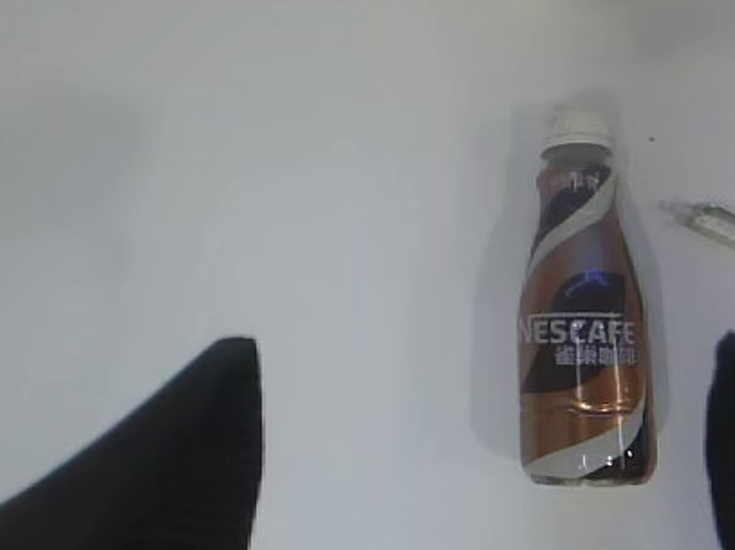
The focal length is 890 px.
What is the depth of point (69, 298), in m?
0.434
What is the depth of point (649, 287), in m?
0.430
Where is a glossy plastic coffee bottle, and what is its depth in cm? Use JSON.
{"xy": [586, 312], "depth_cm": 37.3}
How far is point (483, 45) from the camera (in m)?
0.452
